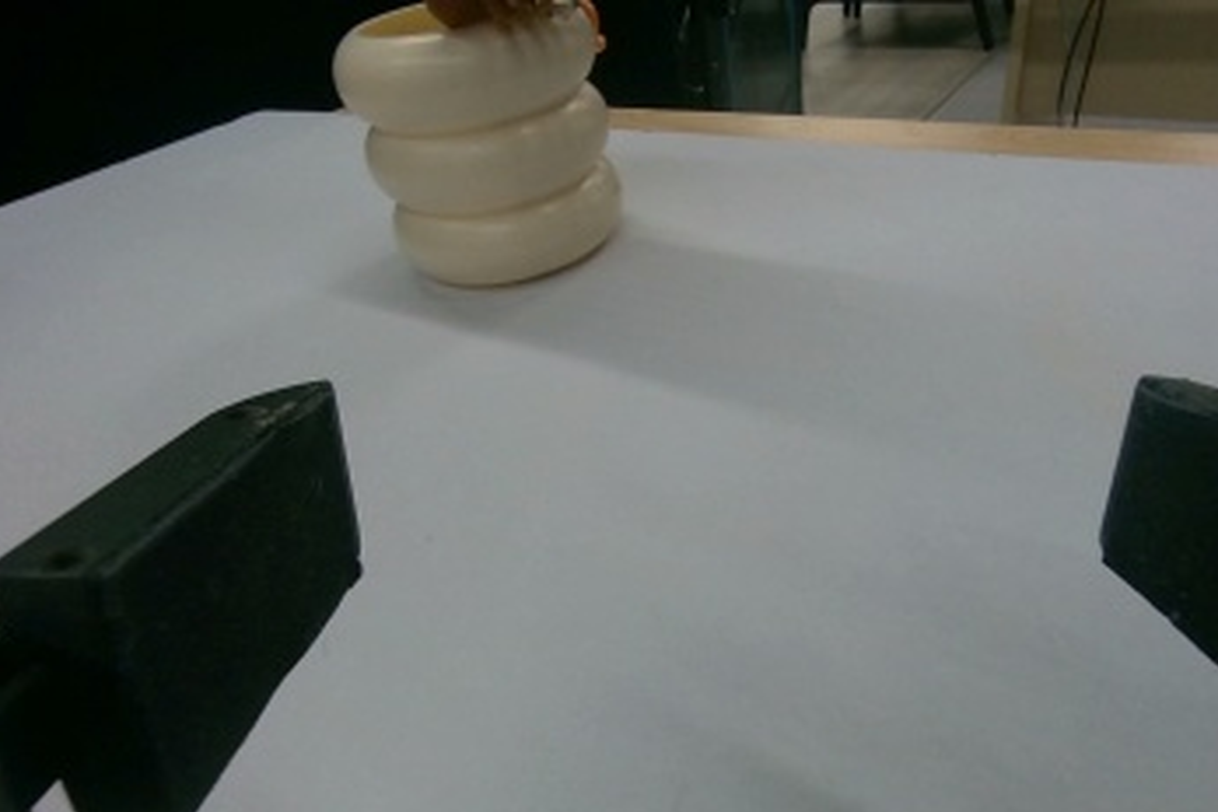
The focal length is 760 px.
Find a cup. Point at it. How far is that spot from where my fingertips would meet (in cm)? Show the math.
Where the fingertips would meet: pixel (734, 463), depth ≈ 11.2 cm
Cup: pixel (484, 148), depth ≈ 28.9 cm
Forward = object depth − fingertip depth = 28.9 − 11.2 = 17.7 cm
Right of the fingertips ≈ -8.1 cm
Down from the fingertips ≈ -11.0 cm
Total distance = √(forward² + right² + down²) = √(17.7² + (-8.1)² + (-11.0)²) = 22.4 cm
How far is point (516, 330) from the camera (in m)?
0.298
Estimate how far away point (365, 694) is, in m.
0.173
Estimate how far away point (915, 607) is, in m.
0.171
